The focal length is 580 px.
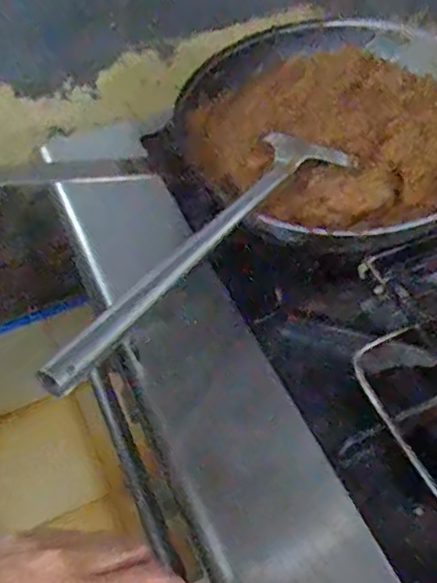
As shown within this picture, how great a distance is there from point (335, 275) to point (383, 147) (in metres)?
0.140

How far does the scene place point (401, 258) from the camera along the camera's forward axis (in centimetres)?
52.3

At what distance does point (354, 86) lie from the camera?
0.603 m

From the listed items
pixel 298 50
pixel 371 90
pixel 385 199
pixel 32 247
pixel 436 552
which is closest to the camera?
pixel 436 552

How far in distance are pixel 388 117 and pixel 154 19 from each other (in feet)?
0.787

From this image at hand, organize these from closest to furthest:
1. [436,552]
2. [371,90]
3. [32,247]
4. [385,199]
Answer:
[436,552] < [32,247] < [385,199] < [371,90]

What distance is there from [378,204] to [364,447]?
222mm

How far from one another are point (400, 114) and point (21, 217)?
0.371 m

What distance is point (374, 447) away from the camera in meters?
0.431

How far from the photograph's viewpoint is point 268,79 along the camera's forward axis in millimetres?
622

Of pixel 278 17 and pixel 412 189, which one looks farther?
pixel 278 17

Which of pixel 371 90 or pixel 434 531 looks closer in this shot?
pixel 434 531

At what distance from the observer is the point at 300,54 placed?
64.9cm

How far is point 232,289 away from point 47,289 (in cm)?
16.7

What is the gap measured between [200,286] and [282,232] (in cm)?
7.9

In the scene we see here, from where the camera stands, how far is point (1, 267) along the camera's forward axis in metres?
0.470

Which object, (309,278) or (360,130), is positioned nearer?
(309,278)

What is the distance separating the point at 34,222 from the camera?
466 millimetres

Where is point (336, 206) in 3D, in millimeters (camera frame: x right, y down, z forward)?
(106, -76, 524)

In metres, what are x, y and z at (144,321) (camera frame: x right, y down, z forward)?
(-0.057, 0.023, 0.453)

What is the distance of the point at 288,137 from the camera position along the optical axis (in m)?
0.549

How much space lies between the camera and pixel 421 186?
0.542 meters

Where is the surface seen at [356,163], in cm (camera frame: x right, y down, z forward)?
(12.7, -11.7, 54.1)
